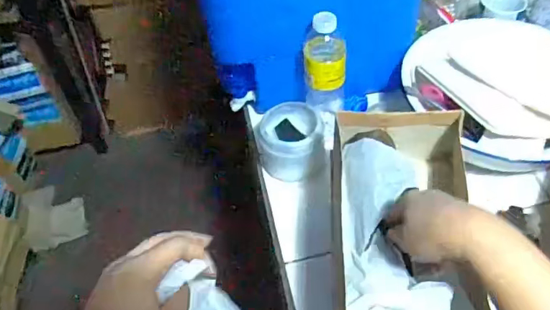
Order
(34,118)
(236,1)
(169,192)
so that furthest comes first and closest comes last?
(169,192) > (34,118) > (236,1)

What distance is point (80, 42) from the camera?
184.0cm

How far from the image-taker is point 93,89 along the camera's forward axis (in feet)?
6.345

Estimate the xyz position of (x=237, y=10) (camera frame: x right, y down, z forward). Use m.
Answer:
(-0.050, -0.201, 0.704)

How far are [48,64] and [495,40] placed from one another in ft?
4.860

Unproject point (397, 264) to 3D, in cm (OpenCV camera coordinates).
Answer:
(11.8, 10.5, 46.4)

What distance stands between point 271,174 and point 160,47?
1.397m

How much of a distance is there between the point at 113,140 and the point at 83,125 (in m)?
0.133

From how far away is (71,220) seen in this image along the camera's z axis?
5.822 ft

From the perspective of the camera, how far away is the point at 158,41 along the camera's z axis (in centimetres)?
197.1

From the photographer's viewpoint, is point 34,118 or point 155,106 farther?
point 155,106

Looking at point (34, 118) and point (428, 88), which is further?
point (34, 118)

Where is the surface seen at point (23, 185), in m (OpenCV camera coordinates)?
(-0.866, 0.109, 1.796)

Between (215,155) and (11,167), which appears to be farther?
(215,155)

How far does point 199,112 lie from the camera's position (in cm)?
212.9

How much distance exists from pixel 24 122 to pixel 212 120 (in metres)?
0.706

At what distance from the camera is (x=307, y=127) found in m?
0.747

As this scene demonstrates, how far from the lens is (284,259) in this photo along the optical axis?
2.207 ft

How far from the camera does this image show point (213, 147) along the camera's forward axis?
2.183 m

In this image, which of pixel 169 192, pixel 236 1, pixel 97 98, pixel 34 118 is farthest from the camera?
pixel 169 192

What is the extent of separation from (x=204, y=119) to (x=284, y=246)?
1.516m

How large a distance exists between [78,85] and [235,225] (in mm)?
832

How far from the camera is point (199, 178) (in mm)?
2189
